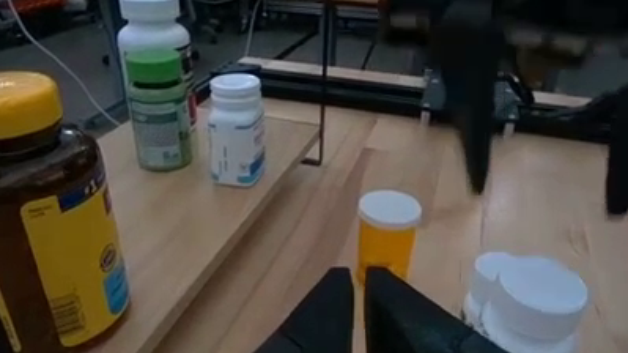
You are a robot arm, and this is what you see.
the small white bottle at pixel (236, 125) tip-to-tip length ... 9.0 centimetres.
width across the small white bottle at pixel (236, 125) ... 4.4 centimetres.
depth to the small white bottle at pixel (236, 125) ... 39.9 centimetres.
